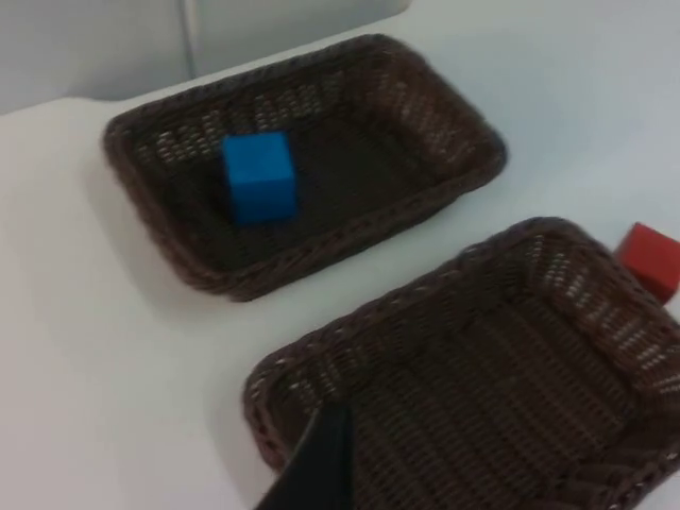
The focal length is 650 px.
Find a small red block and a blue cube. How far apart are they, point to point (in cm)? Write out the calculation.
Small red block: at (648, 254), depth ≈ 51.2 cm
Blue cube: at (260, 172), depth ≈ 49.8 cm
Gap across the image ≈ 30.7 cm
Depth gap = 51.2 - 49.8 = 1.4 cm
Distance = √(gap across the image² + depth gap²) = √(30.7² + 1.4²) = 30.7 cm
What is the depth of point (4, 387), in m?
0.455
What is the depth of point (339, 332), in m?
0.435
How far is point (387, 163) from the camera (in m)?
0.592
